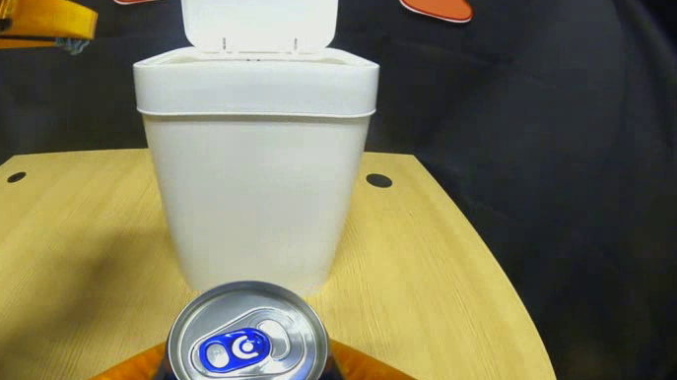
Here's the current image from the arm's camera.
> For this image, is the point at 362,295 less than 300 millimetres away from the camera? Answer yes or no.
no
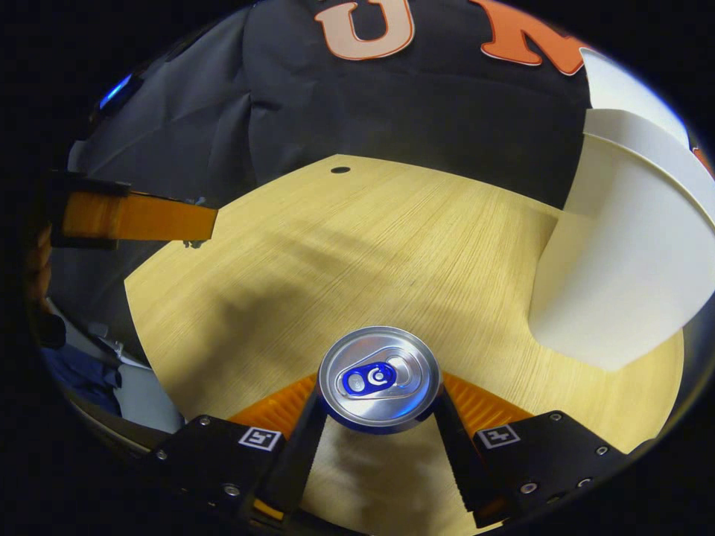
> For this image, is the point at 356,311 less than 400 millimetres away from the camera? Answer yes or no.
yes
